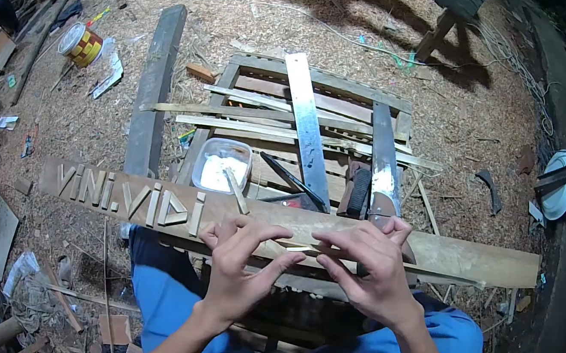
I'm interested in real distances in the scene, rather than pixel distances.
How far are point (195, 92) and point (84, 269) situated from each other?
0.78m

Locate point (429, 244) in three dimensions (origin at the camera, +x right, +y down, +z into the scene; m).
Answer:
(0.252, 0.112, 0.393)

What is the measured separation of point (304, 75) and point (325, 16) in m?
0.81

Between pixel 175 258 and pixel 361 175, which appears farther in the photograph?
pixel 175 258

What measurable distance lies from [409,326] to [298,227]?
219 mm

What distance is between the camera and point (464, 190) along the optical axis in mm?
886

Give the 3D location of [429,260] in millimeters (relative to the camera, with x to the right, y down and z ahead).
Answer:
(251, 140, 384)

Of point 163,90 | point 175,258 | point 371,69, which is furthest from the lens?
point 371,69

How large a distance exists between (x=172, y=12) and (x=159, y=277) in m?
1.11

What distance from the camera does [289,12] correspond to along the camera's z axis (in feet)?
3.46

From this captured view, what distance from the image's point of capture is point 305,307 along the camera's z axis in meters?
0.75

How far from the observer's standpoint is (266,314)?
0.74 meters

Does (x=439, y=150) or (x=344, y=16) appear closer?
(x=439, y=150)

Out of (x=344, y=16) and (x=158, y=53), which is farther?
(x=344, y=16)

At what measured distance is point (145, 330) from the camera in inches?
16.58

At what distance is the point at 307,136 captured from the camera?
0.46 meters

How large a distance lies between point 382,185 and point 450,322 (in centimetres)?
26.2

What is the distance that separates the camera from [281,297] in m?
0.74

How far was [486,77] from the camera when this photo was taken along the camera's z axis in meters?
1.10

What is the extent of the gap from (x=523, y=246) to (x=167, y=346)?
1480mm

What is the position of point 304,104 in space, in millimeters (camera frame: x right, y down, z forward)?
(38, -129, 459)

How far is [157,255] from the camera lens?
485mm

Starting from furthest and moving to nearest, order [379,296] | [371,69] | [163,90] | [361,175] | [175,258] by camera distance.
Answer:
1. [371,69]
2. [163,90]
3. [175,258]
4. [361,175]
5. [379,296]
